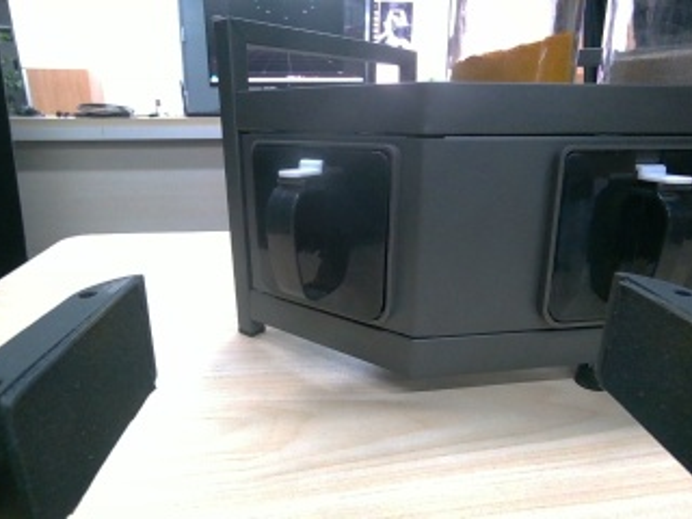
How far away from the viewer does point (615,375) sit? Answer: About 9.7 cm
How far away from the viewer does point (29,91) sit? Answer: About 319.1 cm
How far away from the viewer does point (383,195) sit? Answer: About 18.3 cm
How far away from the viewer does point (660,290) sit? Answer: About 8.8 cm
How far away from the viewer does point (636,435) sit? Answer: About 18.4 cm
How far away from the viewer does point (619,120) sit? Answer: About 18.6 cm
